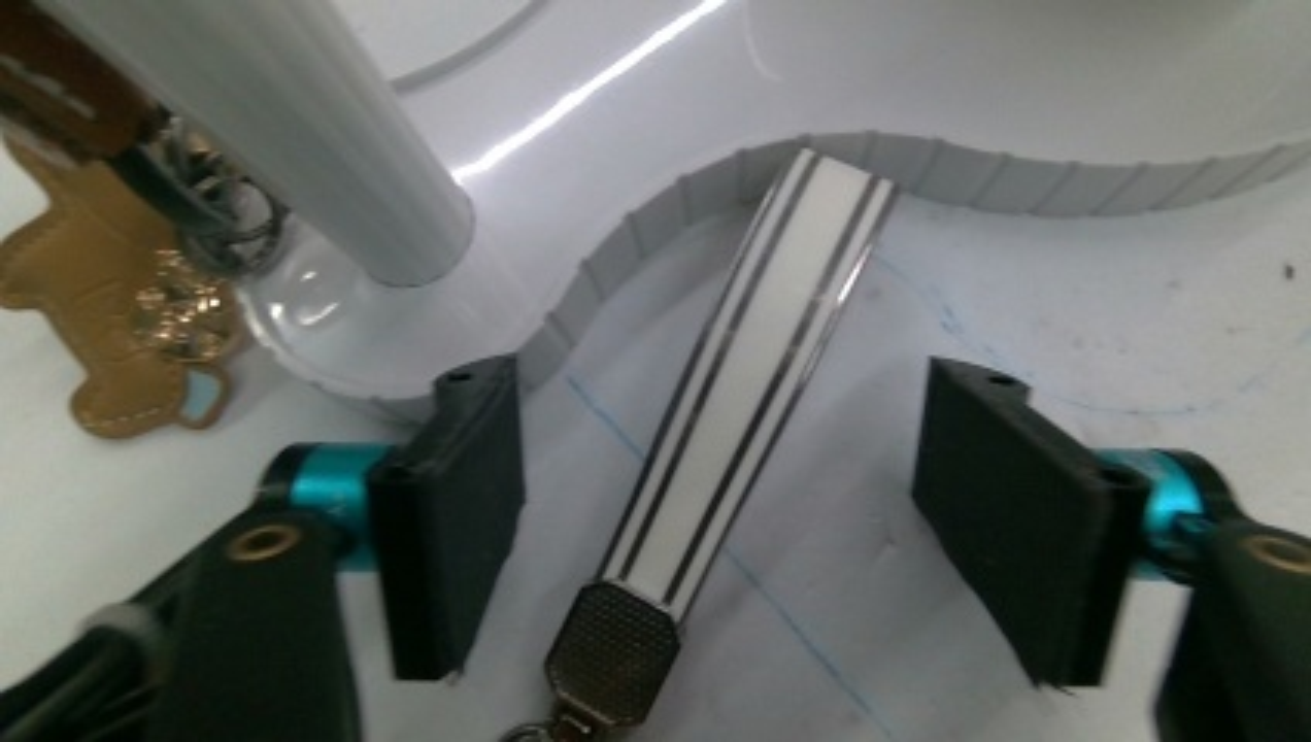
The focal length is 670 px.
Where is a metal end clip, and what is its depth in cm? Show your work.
Pixel: (613, 650)
Edge pixels: (549, 655), (647, 707)
Size in pixels = √((647 − 549)² + (707 − 655)²) = 111 px
Physical size ≈ 1.5 cm
Distance = focal length × physical size / size in pixels = 670 × 1.5 / 111 = 9.1 cm
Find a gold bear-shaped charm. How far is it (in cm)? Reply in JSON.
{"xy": [119, 310], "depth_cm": 10.8}
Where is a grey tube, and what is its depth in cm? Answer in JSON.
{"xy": [292, 125], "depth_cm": 6.9}
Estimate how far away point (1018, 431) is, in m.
0.07
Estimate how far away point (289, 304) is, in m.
0.11
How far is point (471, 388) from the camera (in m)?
0.08
